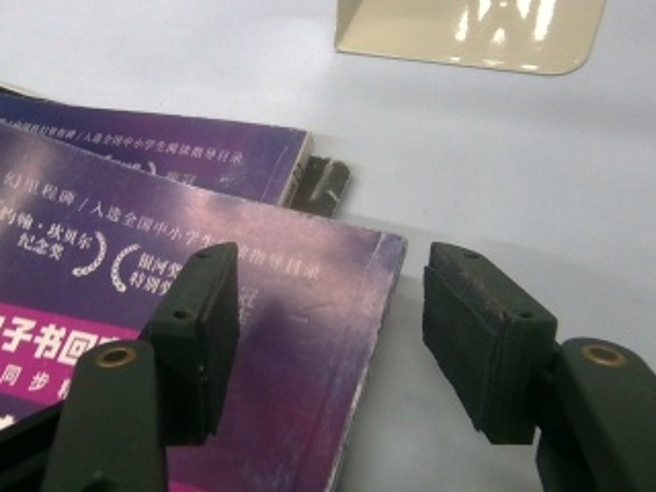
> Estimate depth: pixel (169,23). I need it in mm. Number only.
207
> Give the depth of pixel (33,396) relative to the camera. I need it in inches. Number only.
3.7
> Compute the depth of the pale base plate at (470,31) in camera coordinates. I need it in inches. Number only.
6.4
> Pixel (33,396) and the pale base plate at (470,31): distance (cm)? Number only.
17.4
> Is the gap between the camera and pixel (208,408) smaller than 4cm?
No.
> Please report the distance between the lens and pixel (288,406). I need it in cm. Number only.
8.6
